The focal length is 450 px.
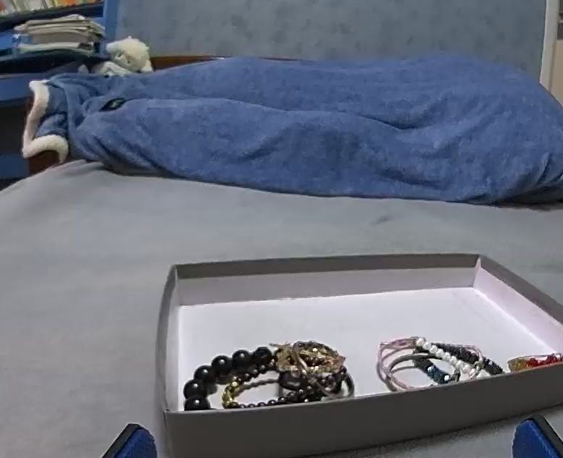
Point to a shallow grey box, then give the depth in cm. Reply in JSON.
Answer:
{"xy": [380, 430], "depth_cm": 20.0}

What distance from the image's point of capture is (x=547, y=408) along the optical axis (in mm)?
230

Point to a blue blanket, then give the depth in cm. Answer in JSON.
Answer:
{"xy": [321, 127], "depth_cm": 99.6}

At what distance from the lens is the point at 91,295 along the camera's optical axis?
37.3 centimetres

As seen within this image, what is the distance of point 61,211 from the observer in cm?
61.0

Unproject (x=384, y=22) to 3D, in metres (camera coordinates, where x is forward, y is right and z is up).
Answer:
(1.719, 0.406, 0.894)

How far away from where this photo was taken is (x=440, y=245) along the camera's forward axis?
22.91 inches

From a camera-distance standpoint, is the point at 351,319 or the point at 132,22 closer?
the point at 351,319

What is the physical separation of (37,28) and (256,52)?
2.925 feet

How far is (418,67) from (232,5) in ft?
2.743

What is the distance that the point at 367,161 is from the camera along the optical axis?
99.1 centimetres

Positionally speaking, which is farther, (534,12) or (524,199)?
(534,12)

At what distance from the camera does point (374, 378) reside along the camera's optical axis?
10.55 inches

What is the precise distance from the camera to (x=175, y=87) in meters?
1.226

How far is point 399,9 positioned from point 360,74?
2.479 feet

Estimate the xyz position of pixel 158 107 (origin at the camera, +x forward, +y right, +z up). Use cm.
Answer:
(100.2, -29.2, 29.1)

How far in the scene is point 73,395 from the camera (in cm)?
23.5

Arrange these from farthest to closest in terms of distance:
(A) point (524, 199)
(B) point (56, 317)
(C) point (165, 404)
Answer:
(A) point (524, 199), (B) point (56, 317), (C) point (165, 404)

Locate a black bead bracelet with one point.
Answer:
[219, 374]

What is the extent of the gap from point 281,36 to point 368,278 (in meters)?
1.556
